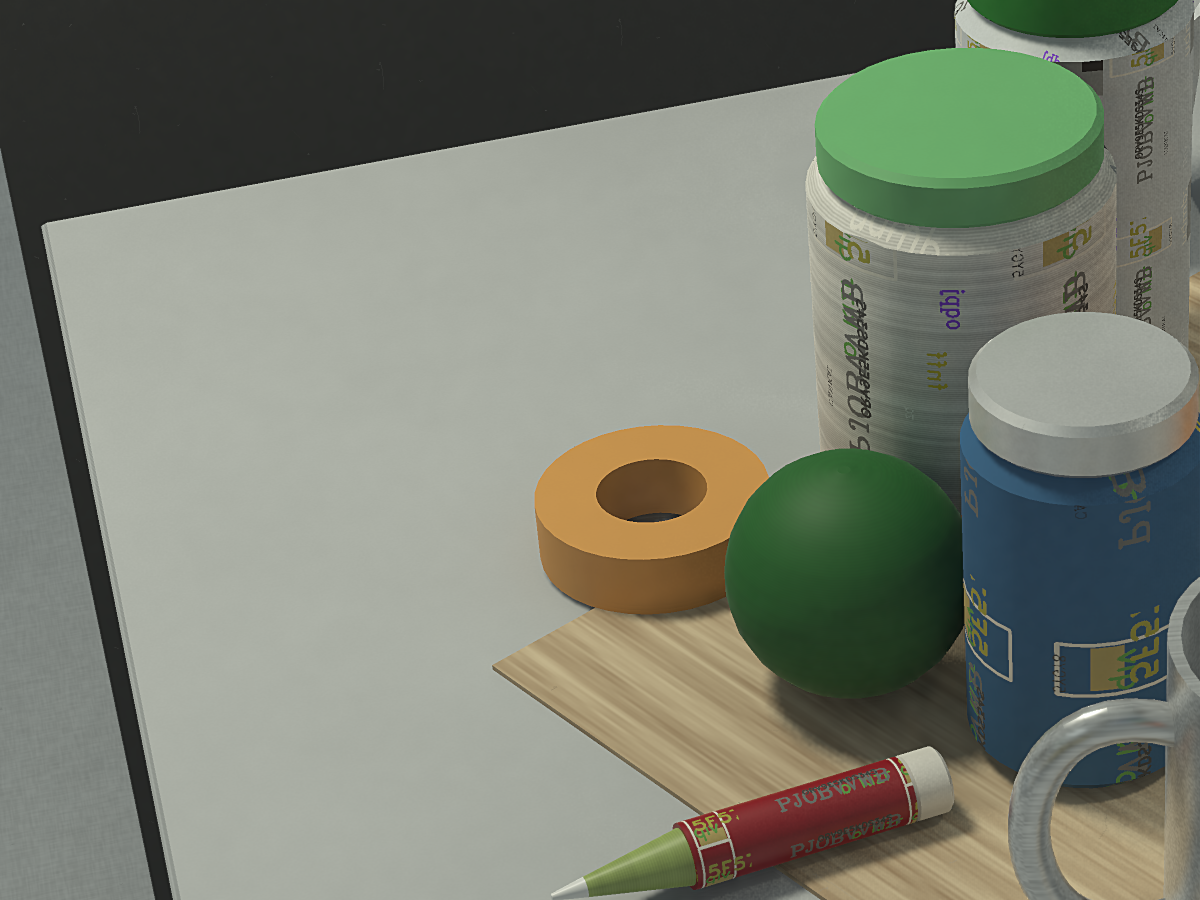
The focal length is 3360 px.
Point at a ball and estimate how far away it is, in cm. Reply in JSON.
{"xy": [847, 573], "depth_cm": 86.2}
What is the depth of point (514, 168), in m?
1.170
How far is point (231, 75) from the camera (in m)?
1.319
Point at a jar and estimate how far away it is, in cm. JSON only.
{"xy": [1076, 528], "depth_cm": 81.3}
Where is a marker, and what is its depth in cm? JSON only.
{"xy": [779, 827], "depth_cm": 84.1}
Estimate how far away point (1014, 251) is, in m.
0.872
